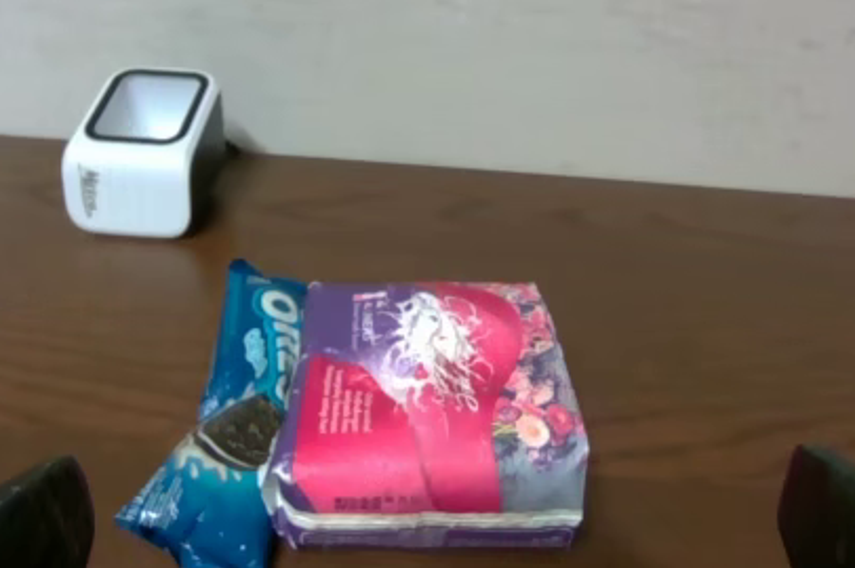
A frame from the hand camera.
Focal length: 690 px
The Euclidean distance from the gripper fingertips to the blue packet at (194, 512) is 18.3 cm.
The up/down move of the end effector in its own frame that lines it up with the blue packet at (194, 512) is 11.3 cm down.
